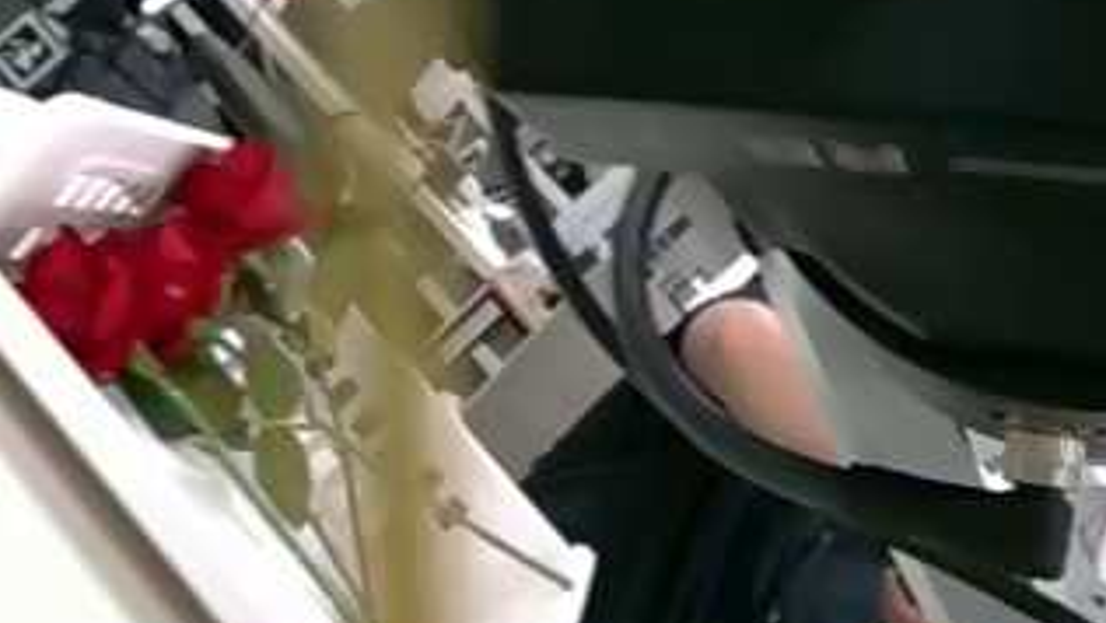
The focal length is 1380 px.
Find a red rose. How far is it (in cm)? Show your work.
Position in the image: (246, 194)
Edges: (211, 158), (274, 242)
Size in pixels = sqrt((274 - 211)^2 + (242 - 158)^2) = 105 px
Physical size: about 6.3 cm
Depth = focal length * physical size / size in pixels = 1380 * 6.3 / 105 = 82.8 cm
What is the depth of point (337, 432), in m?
0.824
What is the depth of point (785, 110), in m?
0.107
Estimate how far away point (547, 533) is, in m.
0.850
